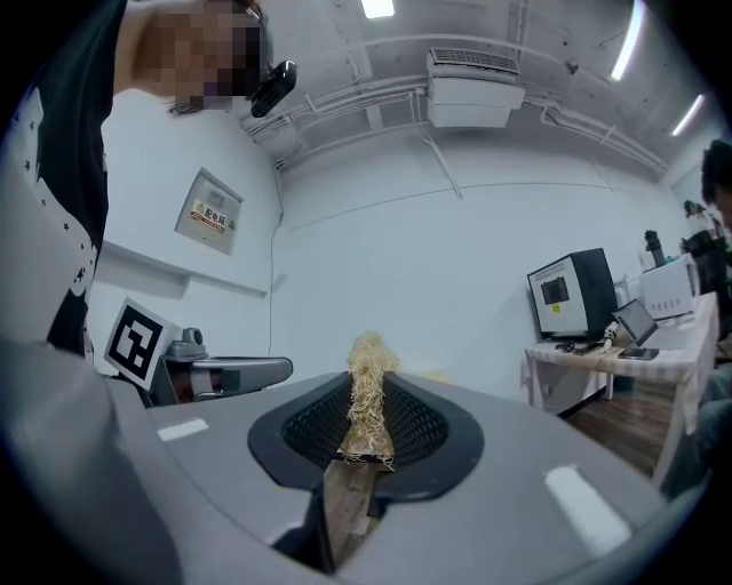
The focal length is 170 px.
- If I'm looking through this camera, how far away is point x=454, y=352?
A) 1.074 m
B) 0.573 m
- A
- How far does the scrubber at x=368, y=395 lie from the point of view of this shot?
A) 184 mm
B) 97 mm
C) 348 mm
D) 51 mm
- B
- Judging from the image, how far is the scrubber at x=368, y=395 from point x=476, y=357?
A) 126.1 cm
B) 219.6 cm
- A
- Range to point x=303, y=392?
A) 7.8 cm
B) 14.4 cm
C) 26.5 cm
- A
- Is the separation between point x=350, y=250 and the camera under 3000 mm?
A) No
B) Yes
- B
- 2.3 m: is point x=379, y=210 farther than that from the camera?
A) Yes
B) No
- B
